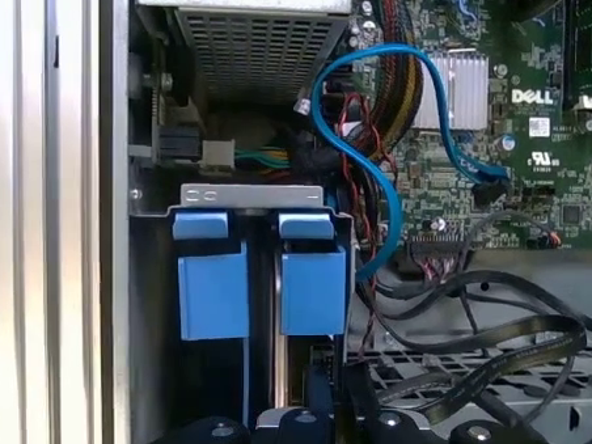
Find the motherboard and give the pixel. (554, 102)
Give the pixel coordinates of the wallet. wallet not visible
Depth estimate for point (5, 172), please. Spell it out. two hundred ninety-seven millimetres
